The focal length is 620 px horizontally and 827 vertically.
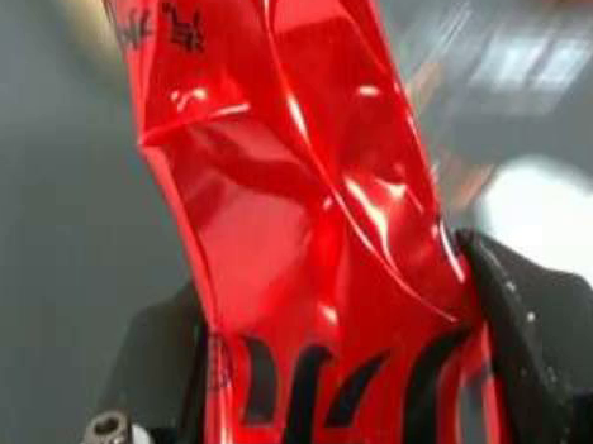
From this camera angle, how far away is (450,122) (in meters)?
0.198

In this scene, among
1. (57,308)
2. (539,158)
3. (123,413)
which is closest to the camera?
(123,413)

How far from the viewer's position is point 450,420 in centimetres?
9.9

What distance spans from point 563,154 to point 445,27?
52mm

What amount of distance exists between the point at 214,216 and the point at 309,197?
0.053 ft

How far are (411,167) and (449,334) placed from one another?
0.074 feet

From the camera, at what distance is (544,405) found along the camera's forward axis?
0.088 m

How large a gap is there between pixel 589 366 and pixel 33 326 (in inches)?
4.69

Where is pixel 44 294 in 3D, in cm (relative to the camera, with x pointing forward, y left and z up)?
(15.0, 6.1, -1.3)

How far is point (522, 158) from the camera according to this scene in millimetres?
195

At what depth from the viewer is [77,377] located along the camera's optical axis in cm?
14.3

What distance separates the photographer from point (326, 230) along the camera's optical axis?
10.4cm

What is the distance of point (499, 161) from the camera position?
19.3 centimetres

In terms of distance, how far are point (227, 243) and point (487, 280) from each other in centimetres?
4.4

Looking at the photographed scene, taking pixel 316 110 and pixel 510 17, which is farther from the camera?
pixel 510 17

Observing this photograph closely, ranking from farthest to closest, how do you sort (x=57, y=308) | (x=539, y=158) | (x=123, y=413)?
(x=539, y=158) > (x=57, y=308) > (x=123, y=413)

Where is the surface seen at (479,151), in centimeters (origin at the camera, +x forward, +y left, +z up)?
(19.5, -5.7, 1.7)

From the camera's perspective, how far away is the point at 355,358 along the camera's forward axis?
0.100 meters

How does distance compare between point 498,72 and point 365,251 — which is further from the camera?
point 498,72

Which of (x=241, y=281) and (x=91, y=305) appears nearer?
(x=241, y=281)

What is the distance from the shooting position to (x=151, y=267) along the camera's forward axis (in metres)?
0.158

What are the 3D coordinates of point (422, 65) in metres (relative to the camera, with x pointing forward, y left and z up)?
(0.207, -0.042, 0.039)
